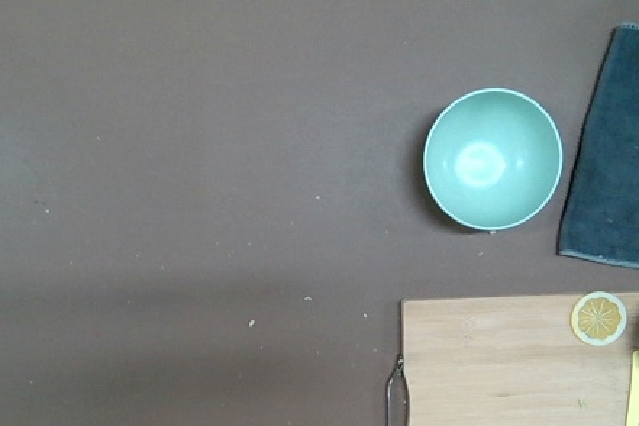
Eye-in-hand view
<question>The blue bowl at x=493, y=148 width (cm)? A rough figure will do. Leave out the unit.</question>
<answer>13</answer>
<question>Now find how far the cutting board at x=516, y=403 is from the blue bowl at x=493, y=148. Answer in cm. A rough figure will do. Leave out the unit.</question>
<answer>27</answer>
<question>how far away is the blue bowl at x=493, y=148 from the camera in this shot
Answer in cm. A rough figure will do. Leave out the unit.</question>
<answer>57</answer>
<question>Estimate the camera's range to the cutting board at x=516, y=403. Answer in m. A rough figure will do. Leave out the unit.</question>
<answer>0.60</answer>
